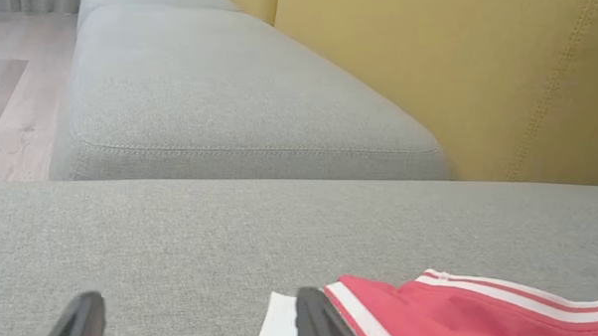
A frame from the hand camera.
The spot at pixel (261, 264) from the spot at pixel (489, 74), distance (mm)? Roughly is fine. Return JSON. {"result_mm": 586}
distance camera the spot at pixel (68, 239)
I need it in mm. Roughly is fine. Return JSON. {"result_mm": 312}
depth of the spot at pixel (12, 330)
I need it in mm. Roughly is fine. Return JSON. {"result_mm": 224}
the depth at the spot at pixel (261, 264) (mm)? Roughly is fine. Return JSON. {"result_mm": 320}
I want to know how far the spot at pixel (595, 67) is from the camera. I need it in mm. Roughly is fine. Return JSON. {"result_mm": 708}
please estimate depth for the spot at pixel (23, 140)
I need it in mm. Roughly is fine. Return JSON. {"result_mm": 1355}
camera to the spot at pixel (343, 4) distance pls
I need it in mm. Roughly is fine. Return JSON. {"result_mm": 1238}
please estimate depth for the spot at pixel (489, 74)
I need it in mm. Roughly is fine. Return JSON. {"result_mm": 793}
